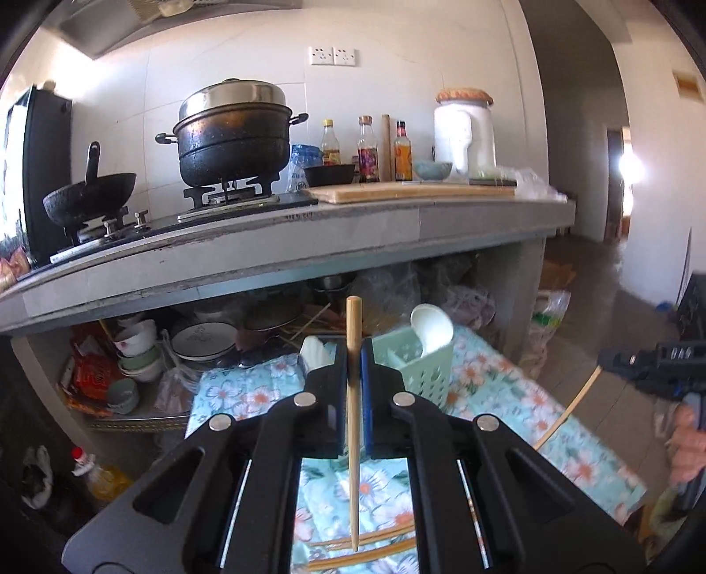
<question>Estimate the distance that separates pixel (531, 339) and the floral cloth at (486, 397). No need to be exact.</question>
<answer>Around 0.69 m.</answer>
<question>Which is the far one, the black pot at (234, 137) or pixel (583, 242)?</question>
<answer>Pixel (583, 242) lies farther out.</answer>
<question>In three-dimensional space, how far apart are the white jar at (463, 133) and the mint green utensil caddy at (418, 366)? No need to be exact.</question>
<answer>It's about 0.79 m.</answer>
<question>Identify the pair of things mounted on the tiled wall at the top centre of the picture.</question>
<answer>They are white electrical wall sockets.</answer>
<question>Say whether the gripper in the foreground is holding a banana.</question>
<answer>No, it is holding a thin wooden stick that looks like a chopstick.</answer>
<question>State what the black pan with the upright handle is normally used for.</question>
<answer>Frying or cooking food</answer>
